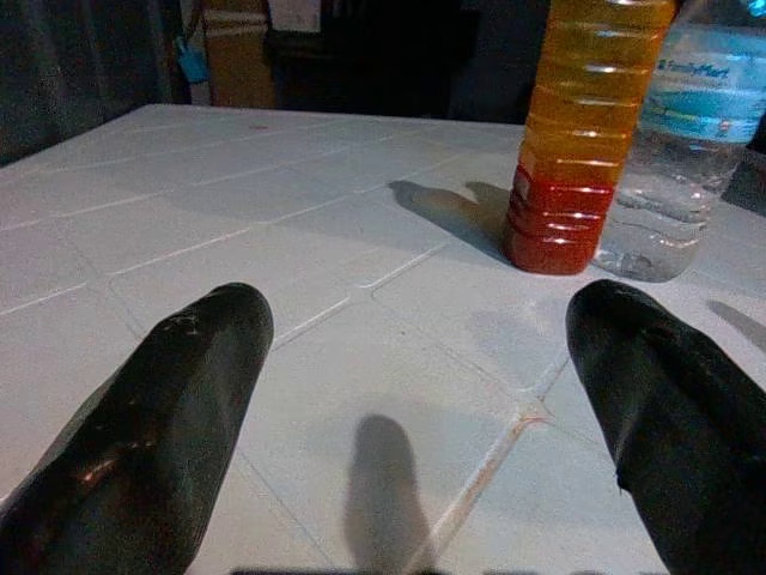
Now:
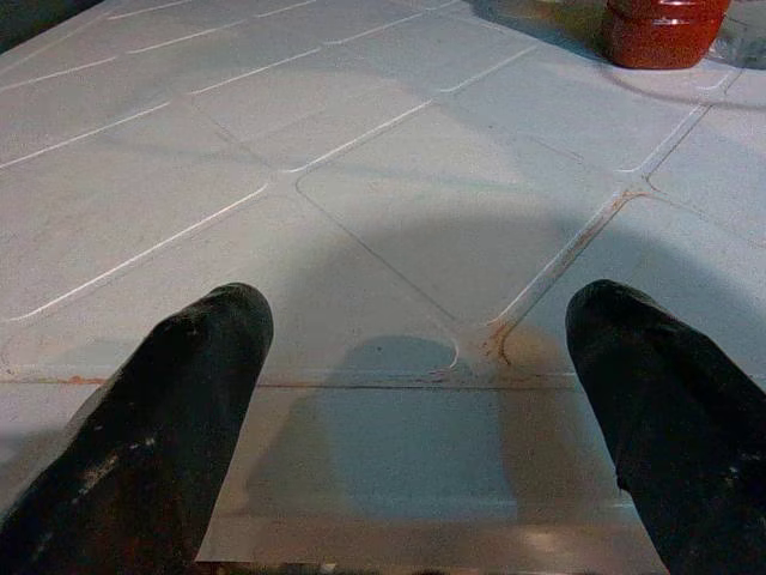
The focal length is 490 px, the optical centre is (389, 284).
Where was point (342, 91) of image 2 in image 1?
[268, 280]
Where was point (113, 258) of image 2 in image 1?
out of view
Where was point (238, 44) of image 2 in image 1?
[173, 216]
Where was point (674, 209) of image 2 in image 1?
[563, 433]
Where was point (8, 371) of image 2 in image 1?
out of view
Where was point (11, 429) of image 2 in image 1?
out of view
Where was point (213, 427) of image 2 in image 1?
on the gripper
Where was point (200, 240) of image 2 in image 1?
hidden
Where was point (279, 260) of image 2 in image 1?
hidden
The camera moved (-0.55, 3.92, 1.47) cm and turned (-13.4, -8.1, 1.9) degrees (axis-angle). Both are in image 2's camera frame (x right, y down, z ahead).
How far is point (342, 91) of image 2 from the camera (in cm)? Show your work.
Match in image 1: (268, 280)
Lens distortion: small
With the camera's turn undone = (268, 280) rotated by (13.4, 8.1, -1.9) degrees = (335, 167)
Disparity in y = 167 - 91 = 76 px
Pixels from centre = 167 - 284 = -117 px
Depth = (focal length * move down - pixels from centre * move ahead) / disparity = (490 * 3.92 - (-117) * 1.47) / 76 = (1920.8 - (-171.99)) / 76 = 2092.79 / 76 = 27.5 cm
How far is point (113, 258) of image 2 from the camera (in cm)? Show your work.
Match in image 1: out of view, so can't triangulate
Estimated depth ≈ 17.0 cm
